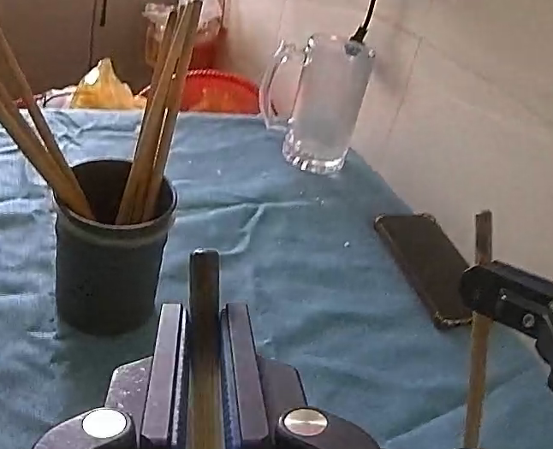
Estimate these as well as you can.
From where this photo was taken, how far away is the dark round utensil holder at (x=113, y=264) in centimetres? Digits only.
32.0
Checking: how far is the black phone at (x=424, y=264) from my camera right now in centimetres? Digits only.
51.6
If I'm looking through this camera, how far away is the surface at (x=418, y=92) in centimetres? Digits only.
74.4
If I'm looking through this camera, how far away is the surface at (x=109, y=428) in centimetres? Digits only.
7.6
Of the surface at (x=66, y=351) and the surface at (x=4, y=420), which sits deeper in the scene?
surface at (x=66, y=351)
Work out which of the surface at (x=21, y=404) and the surface at (x=544, y=154) is closer to the camera.
surface at (x=21, y=404)
If you stretched a string from the black phone at (x=424, y=264) straight to the dark round utensil holder at (x=113, y=264), how long would it be in centimetres? Digits only.
31.9
Give me the range from the camera to the surface at (x=270, y=168). Report lengths in centimetres. Digits only.
61.7
